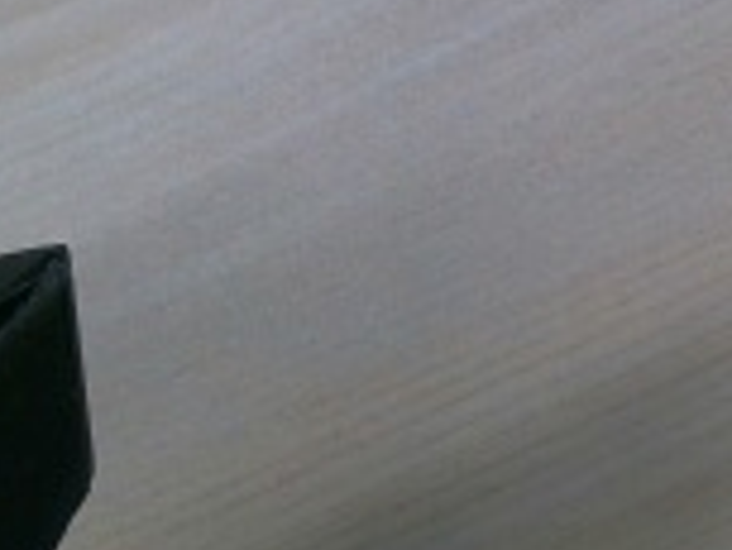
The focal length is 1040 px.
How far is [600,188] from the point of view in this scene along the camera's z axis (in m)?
0.149

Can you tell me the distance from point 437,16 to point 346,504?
0.073 meters

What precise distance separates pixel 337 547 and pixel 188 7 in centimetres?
8.3

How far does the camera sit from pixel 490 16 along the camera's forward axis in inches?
6.14

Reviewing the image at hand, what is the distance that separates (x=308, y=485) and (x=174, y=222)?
4.3cm

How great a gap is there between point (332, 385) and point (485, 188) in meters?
0.036

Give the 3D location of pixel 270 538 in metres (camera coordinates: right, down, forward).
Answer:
(-0.012, 0.036, 0.146)

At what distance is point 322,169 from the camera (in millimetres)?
155

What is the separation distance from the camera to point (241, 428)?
149 mm

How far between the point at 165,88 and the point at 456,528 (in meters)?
0.077

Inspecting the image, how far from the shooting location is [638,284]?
0.146 metres

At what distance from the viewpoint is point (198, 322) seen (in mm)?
153

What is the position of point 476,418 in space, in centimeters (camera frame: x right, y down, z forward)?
(1.6, 2.0, 14.6)

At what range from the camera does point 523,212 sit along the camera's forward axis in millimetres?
150

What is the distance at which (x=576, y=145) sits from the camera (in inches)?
5.95

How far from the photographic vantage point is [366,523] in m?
0.145

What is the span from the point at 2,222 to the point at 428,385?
0.067 metres

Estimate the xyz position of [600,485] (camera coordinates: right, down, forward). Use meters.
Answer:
(0.033, 0.029, 0.142)
